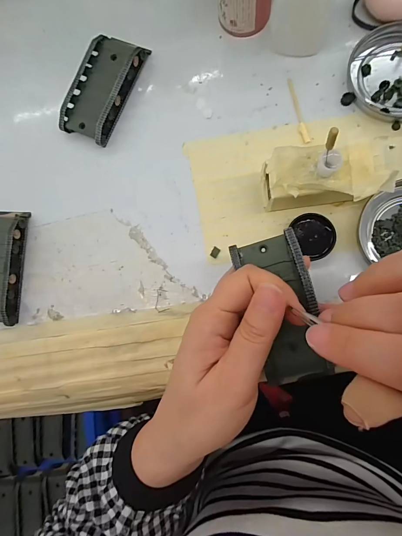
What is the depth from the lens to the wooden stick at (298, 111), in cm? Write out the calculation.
Edge pixels: (287, 79), (307, 144)
True size across the view ≈ 5.5 cm
Size in pixels = √((307 − 287)² + (144 − 79)²) = 68 px
Focal length ≈ 300 px
Depth = focal length × true size ÷ size in pixels = 300 × 5.5 ÷ 68 = 24.3 cm
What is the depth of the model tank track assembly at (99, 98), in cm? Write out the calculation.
Edge pixels: (124, 41), (81, 135)
True size across the view ≈ 9.1 cm
Size in pixels = √((124 − 81)² + (135 − 41)²) = 103 px
Depth = focal length × true size ÷ size in pixels = 300 × 9.1 ÷ 103 = 26.5 cm
